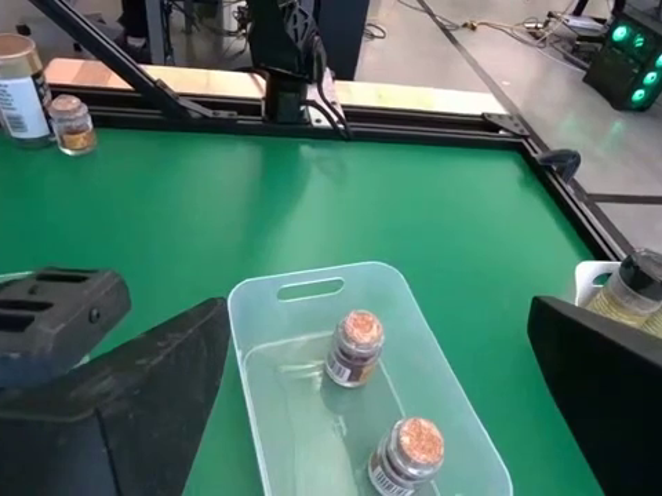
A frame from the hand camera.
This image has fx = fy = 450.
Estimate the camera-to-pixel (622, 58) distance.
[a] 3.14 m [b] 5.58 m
a
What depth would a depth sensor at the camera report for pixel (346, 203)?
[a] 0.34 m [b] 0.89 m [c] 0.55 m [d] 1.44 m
c
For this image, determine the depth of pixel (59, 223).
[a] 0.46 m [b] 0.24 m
a
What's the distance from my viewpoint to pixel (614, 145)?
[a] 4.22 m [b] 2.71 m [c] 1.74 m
b
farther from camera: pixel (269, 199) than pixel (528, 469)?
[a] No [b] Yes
b
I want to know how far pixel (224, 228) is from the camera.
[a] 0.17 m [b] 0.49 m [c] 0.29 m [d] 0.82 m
b
